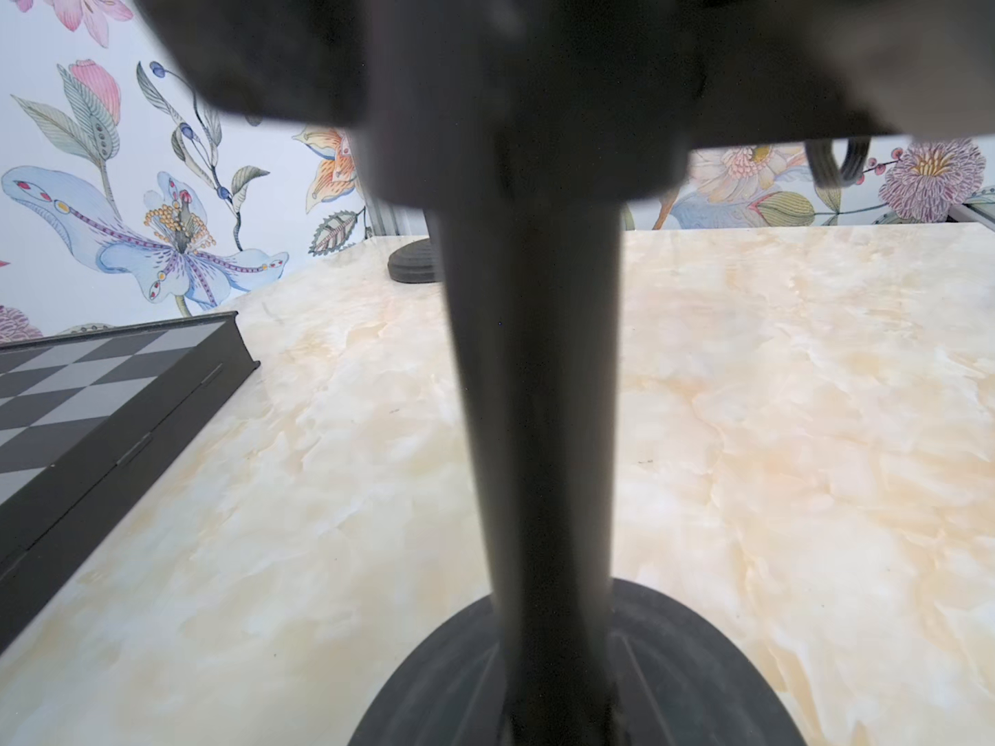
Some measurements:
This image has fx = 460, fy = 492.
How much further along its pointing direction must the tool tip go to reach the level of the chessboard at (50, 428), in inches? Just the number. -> 4.7
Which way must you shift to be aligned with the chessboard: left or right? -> left
